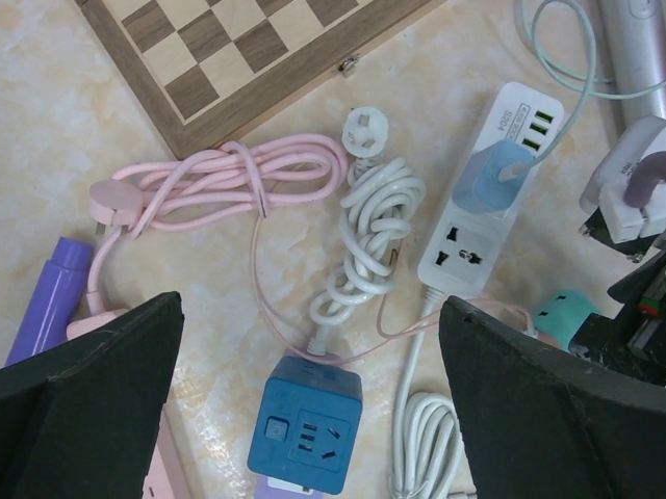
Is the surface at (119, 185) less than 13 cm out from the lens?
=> no
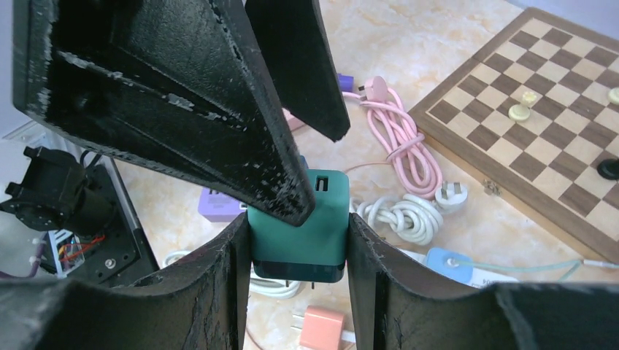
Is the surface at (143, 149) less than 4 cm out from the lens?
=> no
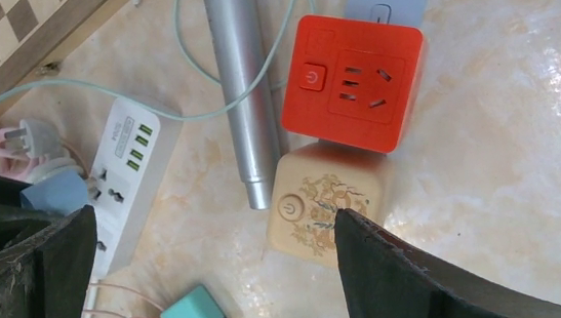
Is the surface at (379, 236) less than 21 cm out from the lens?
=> yes
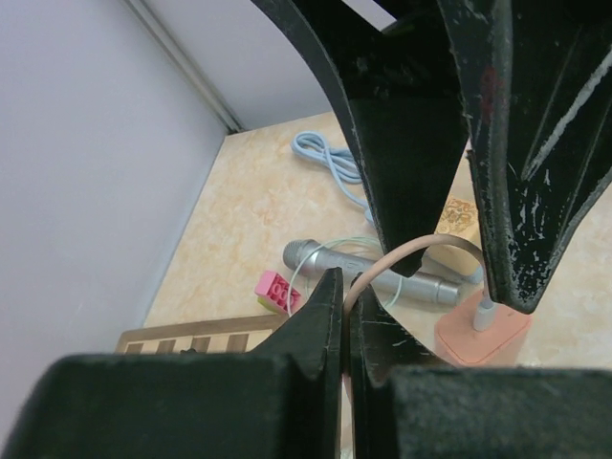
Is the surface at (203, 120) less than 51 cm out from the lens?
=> no
